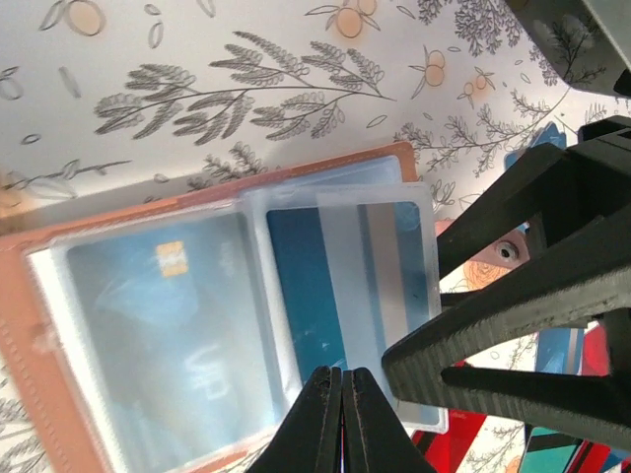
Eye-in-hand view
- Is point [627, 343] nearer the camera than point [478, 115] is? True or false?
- true
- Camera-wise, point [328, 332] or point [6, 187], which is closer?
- point [6, 187]
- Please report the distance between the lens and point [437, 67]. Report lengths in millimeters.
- about 185 mm
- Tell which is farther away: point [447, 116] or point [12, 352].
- point [447, 116]
